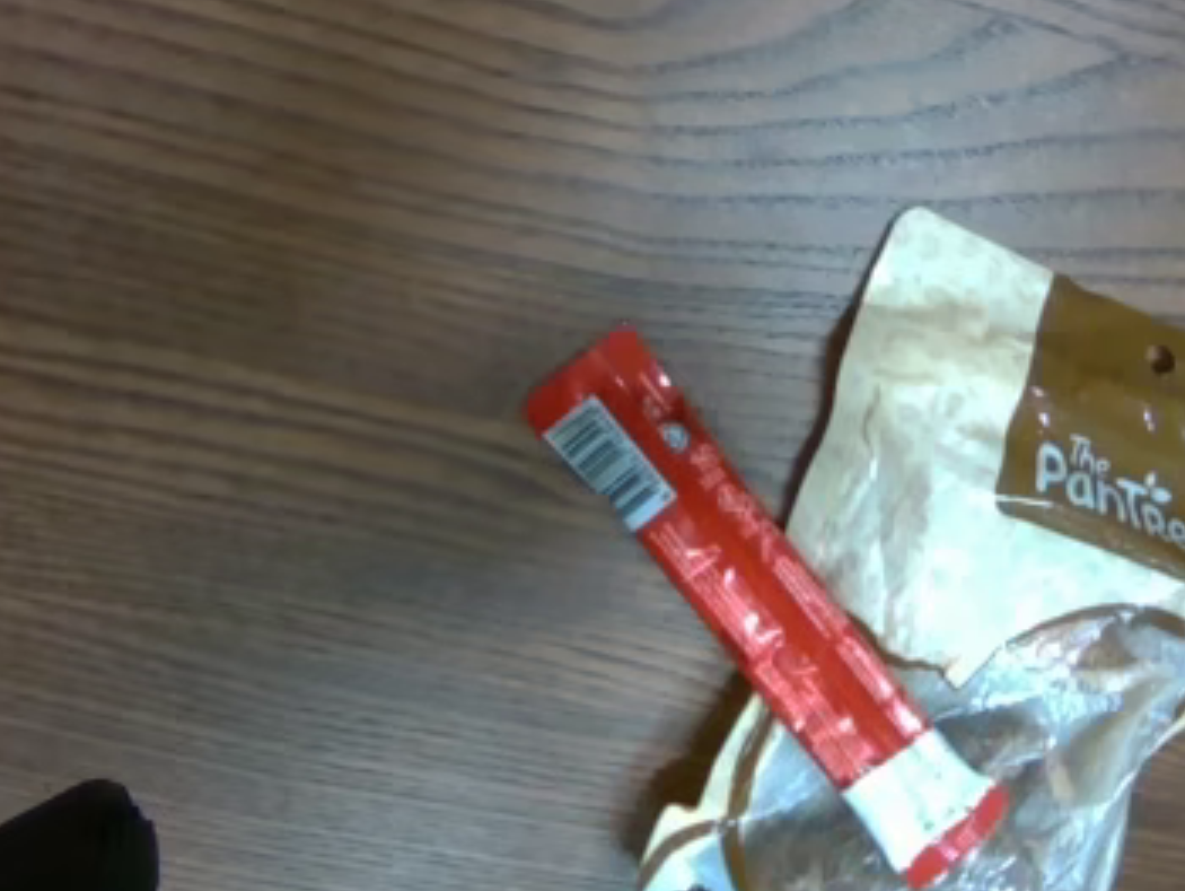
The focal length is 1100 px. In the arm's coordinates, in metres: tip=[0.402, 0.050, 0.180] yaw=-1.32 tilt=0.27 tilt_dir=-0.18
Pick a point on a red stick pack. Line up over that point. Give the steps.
Red stick pack: pixel (617, 421)
Where the gripper would land: (636, 445)
Error right in the image ≈ -0.005 m
Error up in the image ≈ 0.006 m
Image right, in the arm's axes = (cos(yaw), sin(yaw)) = (cos(-1.32), sin(-1.32)) = (0.248, -0.969)
Image up, in the arm's axes = (-sin(yaw), cos(yaw)) = (0.969, 0.248)
Move = error right * image right + error up * image up = -0.005 * (0.248, -0.969) + 0.006 * (0.969, 0.248) = (0.005, 0.006) m
New position = tip + move = (0.402, 0.050) + (0.005, 0.006) = (0.407, 0.056) m
Distance to move = sqrt(0.005^2 + 0.006^2) = 0.008 m
Lined up already (within 0.02 m)? 0.008 < 0.02, so yes
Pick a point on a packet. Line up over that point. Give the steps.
Packet: pixel (1091, 503)
Where the gripper would land: (636, 445)
Error right in the image ≈ 0.107 m
Error up in the image ≈ -0.011 m
Image right, in the arm's axes = (cos(yaw), sin(yaw)) = (cos(-1.32), sin(-1.32)) = (0.248, -0.969)
Image up, in the arm's axes = (-sin(yaw), cos(yaw)) = (0.969, 0.248)
Move = error right * image right + error up * image up = 0.107 * (0.248, -0.969) + (-0.011) * (0.969, 0.248) = (0.016, -0.106) m
New position = tip + move = (0.402, 0.050) + (0.016, -0.106) = (0.418, -0.056) m
Distance to move = sqrt(0.016^2 + (-0.106)^2) = 0.107 m
Lined up already (within 0.02 m)? 0.107 >= 0.02, so no
